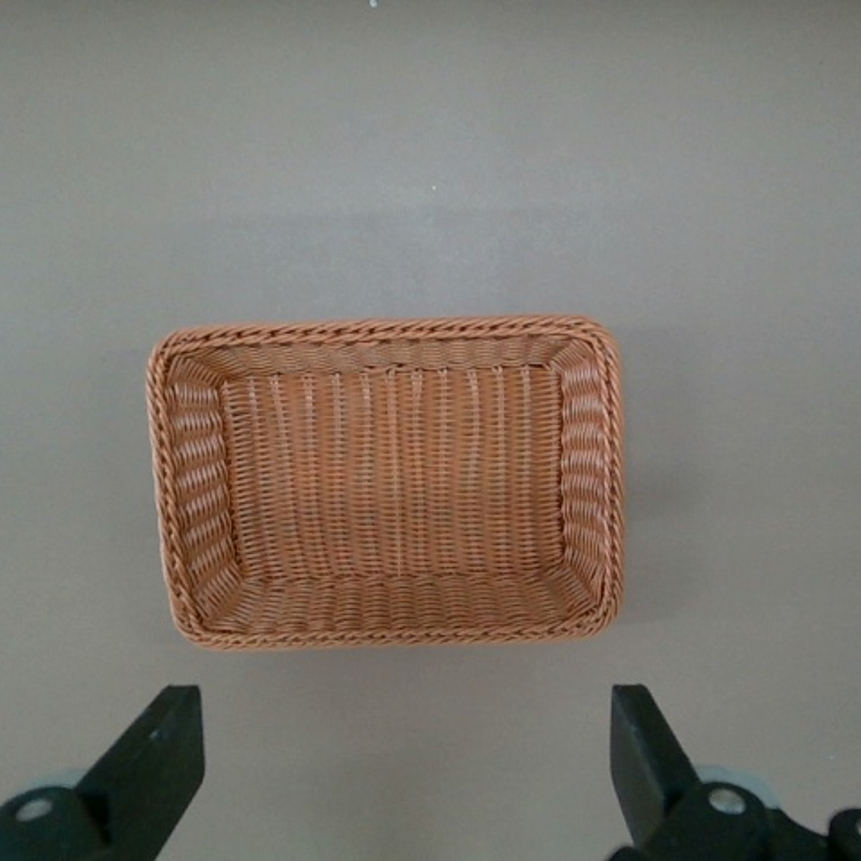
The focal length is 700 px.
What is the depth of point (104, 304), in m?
0.551
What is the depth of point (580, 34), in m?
0.534
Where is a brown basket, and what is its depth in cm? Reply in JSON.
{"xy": [381, 483], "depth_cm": 56.2}
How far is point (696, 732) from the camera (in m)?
0.584
